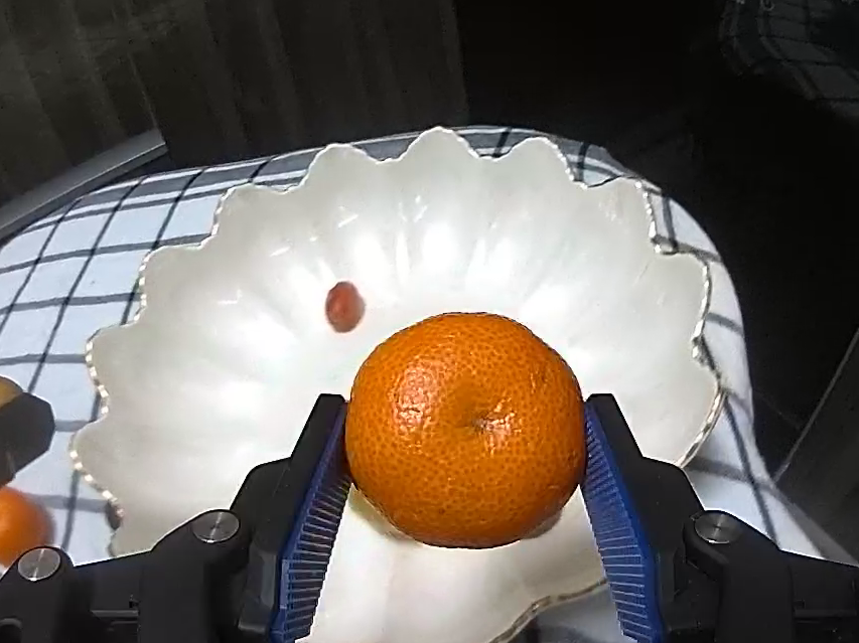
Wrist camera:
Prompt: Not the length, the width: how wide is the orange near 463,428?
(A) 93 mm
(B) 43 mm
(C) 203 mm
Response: (B)

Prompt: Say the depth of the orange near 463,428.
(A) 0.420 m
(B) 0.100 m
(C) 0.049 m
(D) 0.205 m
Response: (B)

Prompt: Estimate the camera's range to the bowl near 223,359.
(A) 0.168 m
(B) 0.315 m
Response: (B)

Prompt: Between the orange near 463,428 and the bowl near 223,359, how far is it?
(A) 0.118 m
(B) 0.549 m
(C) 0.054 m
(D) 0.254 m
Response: (D)

